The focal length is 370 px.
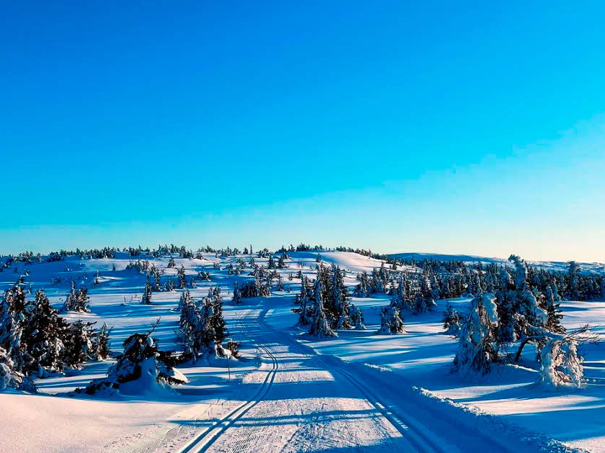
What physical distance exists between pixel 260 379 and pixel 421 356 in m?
15.9

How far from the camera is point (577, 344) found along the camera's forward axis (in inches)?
695

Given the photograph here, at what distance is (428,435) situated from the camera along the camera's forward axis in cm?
1001

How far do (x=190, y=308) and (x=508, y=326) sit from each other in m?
26.6

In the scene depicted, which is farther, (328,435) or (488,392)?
(488,392)

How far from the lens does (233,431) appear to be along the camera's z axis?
33.8ft

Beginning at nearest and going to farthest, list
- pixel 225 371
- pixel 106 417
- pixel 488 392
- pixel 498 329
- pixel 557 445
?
pixel 557 445
pixel 106 417
pixel 488 392
pixel 498 329
pixel 225 371

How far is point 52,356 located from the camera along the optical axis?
2942 centimetres

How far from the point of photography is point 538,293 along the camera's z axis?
2770 cm

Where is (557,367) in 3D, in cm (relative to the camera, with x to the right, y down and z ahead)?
(1134, 634, 1682)

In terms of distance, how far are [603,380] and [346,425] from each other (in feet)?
50.1

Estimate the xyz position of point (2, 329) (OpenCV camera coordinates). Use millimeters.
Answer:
(-20046, 6943, 23981)

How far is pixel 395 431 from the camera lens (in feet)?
33.6

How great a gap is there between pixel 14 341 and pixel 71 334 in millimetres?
10336

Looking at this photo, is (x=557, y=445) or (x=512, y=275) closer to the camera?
(x=557, y=445)

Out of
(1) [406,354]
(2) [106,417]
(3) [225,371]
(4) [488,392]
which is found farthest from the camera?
(1) [406,354]

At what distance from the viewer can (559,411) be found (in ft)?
40.5

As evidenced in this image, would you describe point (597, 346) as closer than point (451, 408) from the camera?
No

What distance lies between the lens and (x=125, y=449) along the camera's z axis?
8549mm

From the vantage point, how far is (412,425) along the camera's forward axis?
10864 millimetres

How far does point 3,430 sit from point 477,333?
19663 mm

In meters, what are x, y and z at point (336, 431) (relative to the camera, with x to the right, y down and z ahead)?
(0.93, 5.64, 10.11)

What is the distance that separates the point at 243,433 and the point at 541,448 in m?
7.19
